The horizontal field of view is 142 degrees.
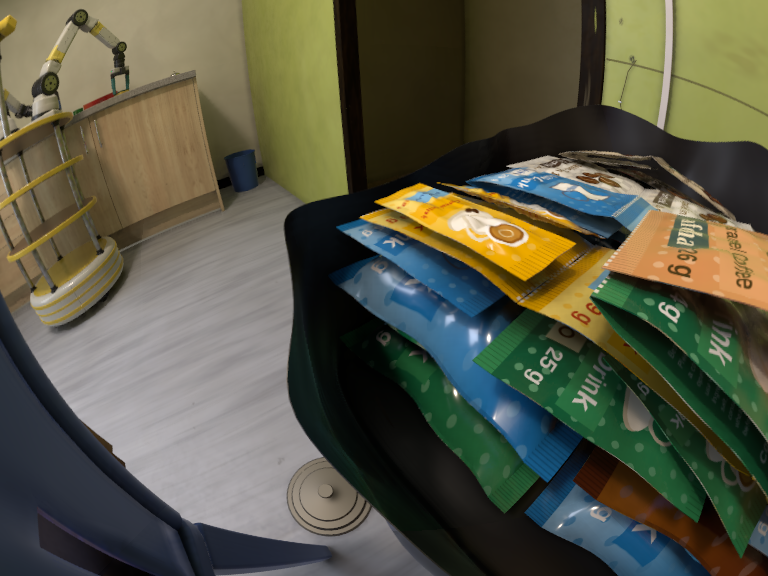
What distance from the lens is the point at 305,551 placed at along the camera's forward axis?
0.337 m

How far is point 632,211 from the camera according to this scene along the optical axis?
12.0 centimetres

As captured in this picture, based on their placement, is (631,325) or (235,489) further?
(235,489)

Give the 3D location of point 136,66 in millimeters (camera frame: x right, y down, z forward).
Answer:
(-1724, -1543, 1263)

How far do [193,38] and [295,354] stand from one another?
259.5 cm

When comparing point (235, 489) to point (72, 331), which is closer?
point (235, 489)

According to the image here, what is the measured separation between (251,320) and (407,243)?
92.1 centimetres

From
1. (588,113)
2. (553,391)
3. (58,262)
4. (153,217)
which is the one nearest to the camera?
(553,391)

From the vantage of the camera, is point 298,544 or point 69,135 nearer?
point 298,544

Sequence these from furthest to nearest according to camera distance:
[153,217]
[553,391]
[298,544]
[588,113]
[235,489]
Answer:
[153,217]
[235,489]
[298,544]
[588,113]
[553,391]

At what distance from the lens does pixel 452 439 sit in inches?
5.80

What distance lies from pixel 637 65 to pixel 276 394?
3.280ft

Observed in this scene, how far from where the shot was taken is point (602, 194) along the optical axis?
14.5 centimetres

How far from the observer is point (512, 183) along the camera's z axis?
16.8 centimetres

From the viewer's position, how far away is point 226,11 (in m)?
1.409

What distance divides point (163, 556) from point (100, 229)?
6.574ft

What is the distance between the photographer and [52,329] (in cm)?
89.8

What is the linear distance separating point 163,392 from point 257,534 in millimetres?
505

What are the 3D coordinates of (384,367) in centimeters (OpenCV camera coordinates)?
(0.0, 5.0, 18.9)

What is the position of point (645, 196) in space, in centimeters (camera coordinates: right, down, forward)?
(19.3, -6.7, 16.4)

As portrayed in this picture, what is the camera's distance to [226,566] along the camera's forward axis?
169 millimetres

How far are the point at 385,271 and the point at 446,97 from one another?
2.264 meters

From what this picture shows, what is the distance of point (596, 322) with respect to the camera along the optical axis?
78 millimetres
